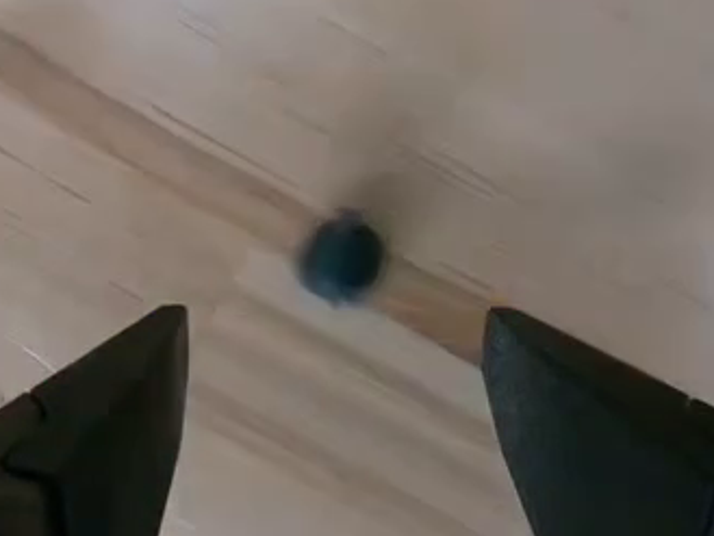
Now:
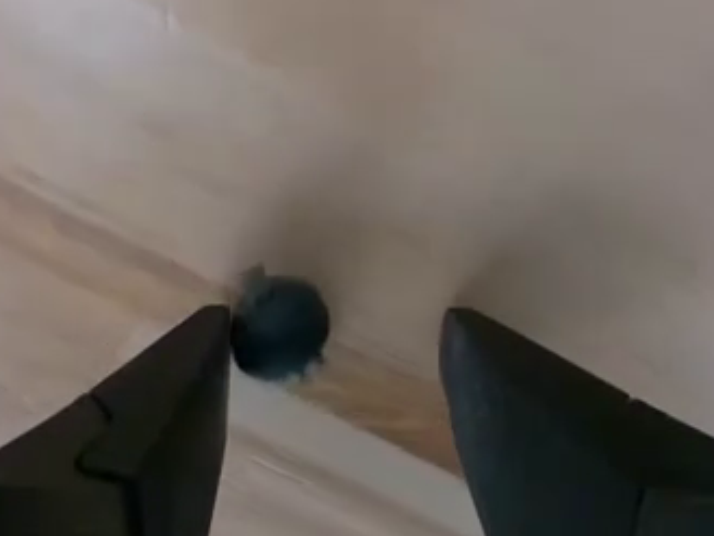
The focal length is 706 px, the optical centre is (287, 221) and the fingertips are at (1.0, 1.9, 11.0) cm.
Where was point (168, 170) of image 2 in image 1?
[282, 113]
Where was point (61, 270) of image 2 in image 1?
[187, 195]
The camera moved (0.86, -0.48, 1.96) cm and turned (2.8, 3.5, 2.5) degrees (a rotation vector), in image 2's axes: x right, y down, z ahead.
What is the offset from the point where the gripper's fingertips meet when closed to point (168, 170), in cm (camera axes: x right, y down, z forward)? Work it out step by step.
In image 1: (282, 113)
Lens distortion: small
Without the rotation = (282, 113) rotated by (-2.8, -3.5, -2.5) degrees = (235, 149)
Disparity in x = 235 − 168 = 67 px
Pixels from centre = 235 − 287 = -52 px
Depth = (focal length × move right − pixels from centre × move ahead) ÷ disparity = (706 × 0.86 − (-52) × 1.96) ÷ 67 = (607.16 − (-101.92)) ÷ 67 = 709.08 ÷ 67 = 10.6 cm
Right of the camera = (x − centre x) × depth ÷ focal length = (168 − 287) × 10.6 ÷ 706 = -1.8 cm
Down from the camera = (y − centre y) × depth ÷ focal length = (170 − 221) × 10.6 ÷ 706 = -0.8 cm
From the fingertips = (right, down, depth) − fingertips = (-1.8, -0.8, 10.6) − (1.0, 1.9, 11.0) = (-2.8, -2.7, -0.4) cm
Between the fingers? no
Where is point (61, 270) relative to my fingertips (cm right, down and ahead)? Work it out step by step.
In image 1: (187, 195)
Lens distortion: small
Without the rotation = (187, 195) rotated by (-2.8, -3.5, -2.5) degrees = (142, 235)
Disparity in x = 142 − 61 = 81 px
Pixels from centre = 142 − 287 = -145 px
Depth = (focal length × move right − pixels from centre × move ahead) ÷ disparity = (706 × 0.86 − (-145) × 1.96) ÷ 81 = (607.16 − (-284.2)) ÷ 81 = 891.36 ÷ 81 = 11.0 cm
Right of the camera = (x − centre x) × depth ÷ focal length = (61 − 287) × 11.0 ÷ 706 = -3.5 cm
Down from the camera = (y − centre y) × depth ÷ focal length = (270 − 221) × 11.0 ÷ 706 = 0.8 cm
From the fingertips = (right, down, depth) − fingertips = (-3.5, 0.8, 11.0) − (1.0, 1.9, 11.0) = (-4.5, -1.1, 0.0) cm
Between the fingers? maybe
